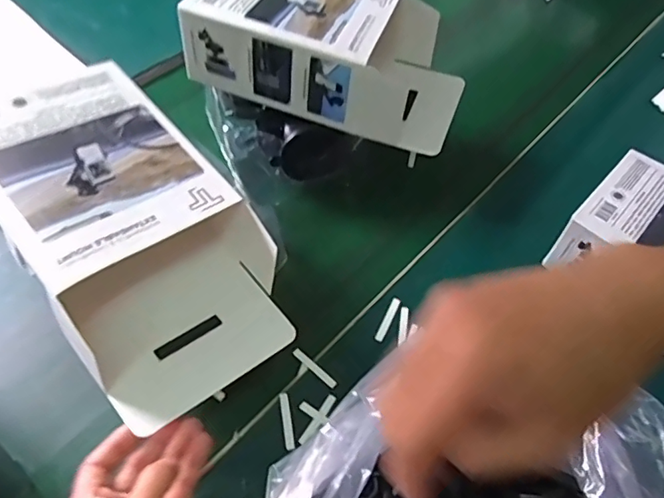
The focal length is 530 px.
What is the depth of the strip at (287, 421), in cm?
41.4
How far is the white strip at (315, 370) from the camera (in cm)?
43.7
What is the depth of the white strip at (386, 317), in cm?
46.9
